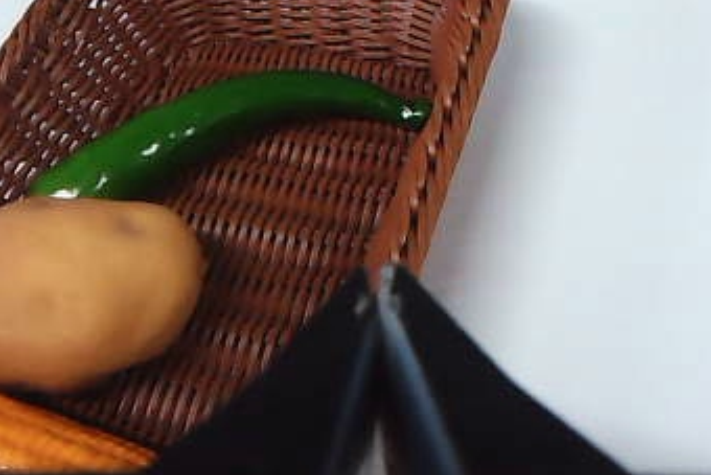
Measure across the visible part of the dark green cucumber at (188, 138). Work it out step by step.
True size ≈ 13.8 cm
Edges: (37, 178), (381, 88)
Apparent size = √((381 - 37)² + (178 - 88)²) = 356 px
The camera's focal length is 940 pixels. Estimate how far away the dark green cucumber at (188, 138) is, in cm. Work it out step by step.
Depth = focal length · true size / apparent size = 940 · 13.8 / 356 = 36.4 cm
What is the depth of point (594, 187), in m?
0.378
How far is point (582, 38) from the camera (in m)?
0.430
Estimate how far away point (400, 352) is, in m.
0.104
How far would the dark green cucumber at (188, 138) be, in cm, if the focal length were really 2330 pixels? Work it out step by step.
Depth = focal length · true size / apparent size = 2330 · 13.8 / 356 = 90.3 cm
